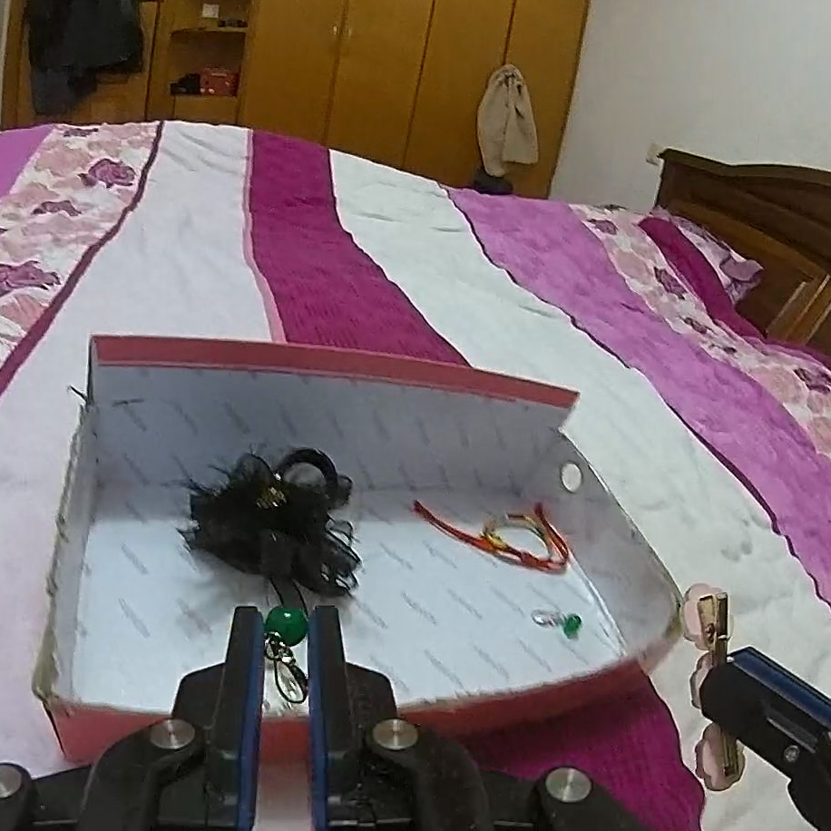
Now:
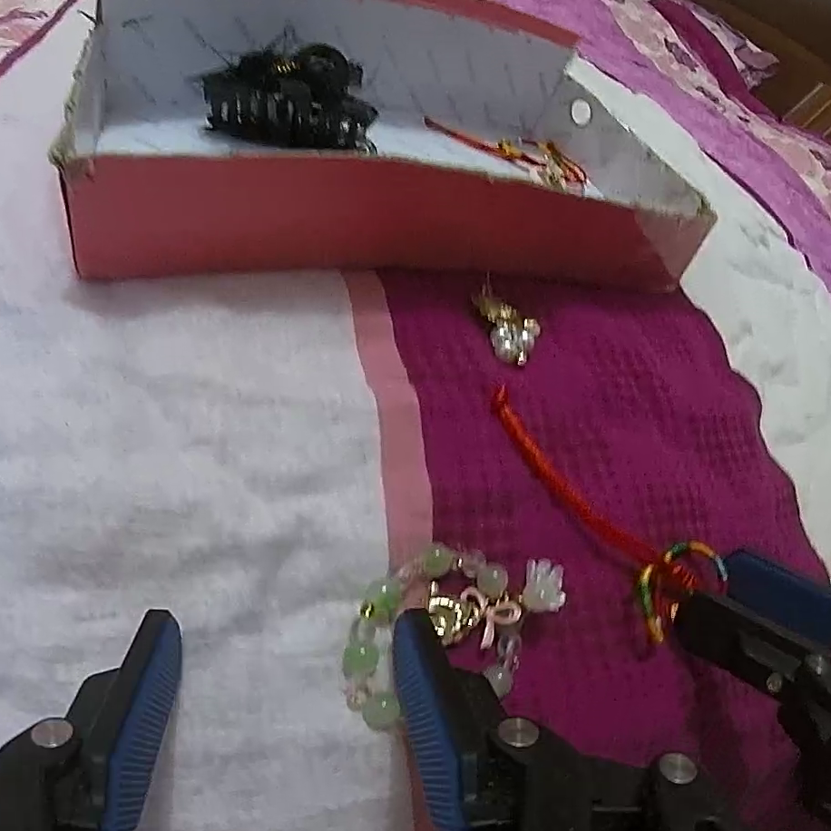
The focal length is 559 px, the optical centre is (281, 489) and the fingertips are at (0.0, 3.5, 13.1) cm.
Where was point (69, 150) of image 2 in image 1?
[51, 682]
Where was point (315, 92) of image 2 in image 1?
[298, 532]
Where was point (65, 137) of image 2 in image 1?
[47, 658]
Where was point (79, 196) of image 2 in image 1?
[61, 726]
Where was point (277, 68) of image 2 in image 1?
[263, 502]
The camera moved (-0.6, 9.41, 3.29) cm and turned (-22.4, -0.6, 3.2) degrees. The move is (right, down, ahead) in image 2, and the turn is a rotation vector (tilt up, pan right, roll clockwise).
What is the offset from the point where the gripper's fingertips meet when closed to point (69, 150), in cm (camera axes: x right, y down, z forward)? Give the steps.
Match in image 1: (51, 682)
Lens distortion: too large to triangulate
Depth by eye ≈ 12.9 cm
Right of the camera ≈ -6.0 cm
Down from the camera ≈ -9.7 cm
Offset = (right, down, depth) - fingertips = (-6.0, -9.7, 12.9) - (0.0, 3.5, 13.1) = (-6.0, -13.2, -0.2) cm
Is that point where the fingertips would close? no
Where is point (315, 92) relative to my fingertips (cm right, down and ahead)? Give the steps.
Match in image 1: (298, 532)
Lens distortion: too large to triangulate
Depth by eye ≈ 19.2 cm
Right of the camera ≈ 1.4 cm
Down from the camera ≈ -16.8 cm
Offset = (right, down, depth) - fingertips = (1.4, -16.8, 19.2) - (0.0, 3.5, 13.1) = (1.4, -20.3, 6.1) cm
Is that point where the fingertips would close? no
